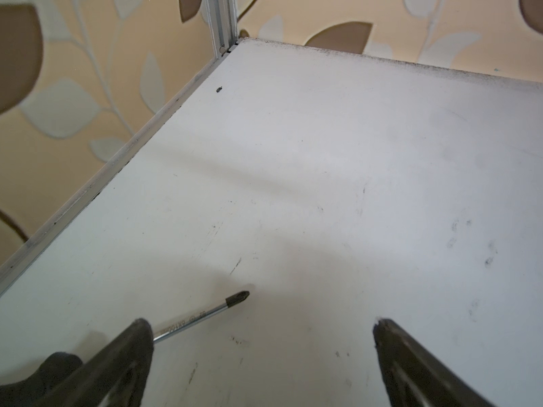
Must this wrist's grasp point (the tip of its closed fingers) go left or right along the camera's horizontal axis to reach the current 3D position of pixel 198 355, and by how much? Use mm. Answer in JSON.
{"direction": "left", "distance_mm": 41}

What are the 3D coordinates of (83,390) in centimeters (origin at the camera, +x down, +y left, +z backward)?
(4.6, 5.0, -5.9)

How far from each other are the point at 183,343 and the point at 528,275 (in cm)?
23.8

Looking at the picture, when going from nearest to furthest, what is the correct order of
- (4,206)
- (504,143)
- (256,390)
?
(256,390), (4,206), (504,143)

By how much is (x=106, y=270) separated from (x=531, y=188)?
1.174ft

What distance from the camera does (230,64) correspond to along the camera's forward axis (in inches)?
12.99

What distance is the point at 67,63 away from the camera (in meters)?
0.21

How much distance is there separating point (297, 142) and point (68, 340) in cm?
23.0

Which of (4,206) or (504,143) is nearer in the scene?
(4,206)

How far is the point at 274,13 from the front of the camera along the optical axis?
0.38 m

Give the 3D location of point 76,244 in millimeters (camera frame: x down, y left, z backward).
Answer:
(30, 153, -173)

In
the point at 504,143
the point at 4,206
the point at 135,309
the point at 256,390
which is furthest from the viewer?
the point at 504,143

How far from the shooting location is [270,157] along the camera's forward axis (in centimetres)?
22.7

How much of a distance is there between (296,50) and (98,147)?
30.5cm

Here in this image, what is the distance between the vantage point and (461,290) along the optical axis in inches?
6.20

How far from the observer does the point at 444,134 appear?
0.25 metres

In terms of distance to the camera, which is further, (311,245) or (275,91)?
(275,91)

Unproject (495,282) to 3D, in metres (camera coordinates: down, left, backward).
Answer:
(0.051, -0.154, -0.161)

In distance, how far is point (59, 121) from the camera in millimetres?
221

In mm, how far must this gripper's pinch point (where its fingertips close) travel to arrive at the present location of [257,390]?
58

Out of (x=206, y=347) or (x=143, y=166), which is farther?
(x=143, y=166)

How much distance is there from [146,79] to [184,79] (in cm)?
7.6

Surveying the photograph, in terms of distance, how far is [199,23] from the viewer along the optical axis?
0.37 meters

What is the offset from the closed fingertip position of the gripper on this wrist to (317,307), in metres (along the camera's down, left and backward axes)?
(0.014, -0.034, -0.057)

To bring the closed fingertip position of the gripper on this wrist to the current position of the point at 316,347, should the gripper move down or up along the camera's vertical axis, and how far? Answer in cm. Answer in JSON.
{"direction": "down", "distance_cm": 3.1}

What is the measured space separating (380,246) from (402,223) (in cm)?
2.9

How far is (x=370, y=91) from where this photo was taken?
291 mm
